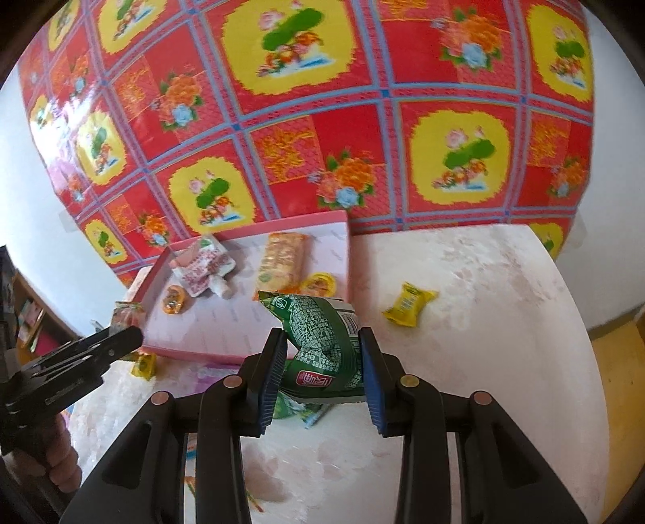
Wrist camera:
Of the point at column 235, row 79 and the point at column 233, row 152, the point at column 233, row 152 is lower.
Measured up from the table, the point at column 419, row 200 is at 3.4cm.
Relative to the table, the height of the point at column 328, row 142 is 11.4cm.
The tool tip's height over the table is 6.2cm.
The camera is 17.5cm above the table.
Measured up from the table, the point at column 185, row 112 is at 19.8cm.
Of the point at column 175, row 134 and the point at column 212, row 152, the point at column 212, row 152 is lower.
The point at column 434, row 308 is 0.0cm above the table.
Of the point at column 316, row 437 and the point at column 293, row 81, the point at column 316, row 437 is lower.
